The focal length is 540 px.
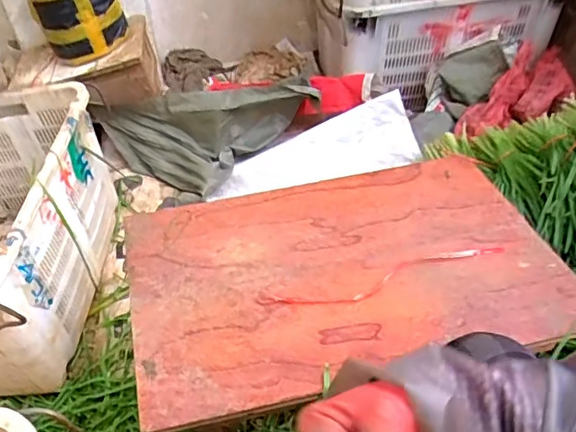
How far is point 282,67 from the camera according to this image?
196.4cm

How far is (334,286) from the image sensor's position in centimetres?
74.1

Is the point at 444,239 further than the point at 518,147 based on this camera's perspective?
No

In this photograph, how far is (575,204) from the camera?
104.0cm

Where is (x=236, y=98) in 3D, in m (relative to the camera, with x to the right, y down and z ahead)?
(-0.145, -0.319, 1.481)

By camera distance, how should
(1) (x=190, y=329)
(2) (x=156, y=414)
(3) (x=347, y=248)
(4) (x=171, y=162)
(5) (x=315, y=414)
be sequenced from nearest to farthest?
(5) (x=315, y=414) < (2) (x=156, y=414) < (1) (x=190, y=329) < (3) (x=347, y=248) < (4) (x=171, y=162)

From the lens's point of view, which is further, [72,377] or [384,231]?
[72,377]

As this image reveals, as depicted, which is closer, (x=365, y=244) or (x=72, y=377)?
(x=365, y=244)

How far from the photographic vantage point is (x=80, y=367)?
108.0cm

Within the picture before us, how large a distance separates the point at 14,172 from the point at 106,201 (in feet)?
1.127

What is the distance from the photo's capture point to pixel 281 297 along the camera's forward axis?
28.54 inches

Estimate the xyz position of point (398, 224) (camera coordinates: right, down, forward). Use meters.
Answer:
(0.165, 0.014, 0.832)

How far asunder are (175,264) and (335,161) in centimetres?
80.2

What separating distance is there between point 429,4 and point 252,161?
24.37 inches

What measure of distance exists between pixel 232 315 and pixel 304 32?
171.1 cm

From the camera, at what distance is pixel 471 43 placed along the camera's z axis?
5.071ft

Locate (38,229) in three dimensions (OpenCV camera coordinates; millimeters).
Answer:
(-475, 27, 985)

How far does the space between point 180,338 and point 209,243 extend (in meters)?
0.180

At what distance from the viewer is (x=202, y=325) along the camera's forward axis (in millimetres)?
692

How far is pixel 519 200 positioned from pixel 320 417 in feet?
3.097

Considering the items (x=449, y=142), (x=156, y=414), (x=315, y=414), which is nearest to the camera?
(x=315, y=414)

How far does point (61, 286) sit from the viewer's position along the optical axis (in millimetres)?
1052

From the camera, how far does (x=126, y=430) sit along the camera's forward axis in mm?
862
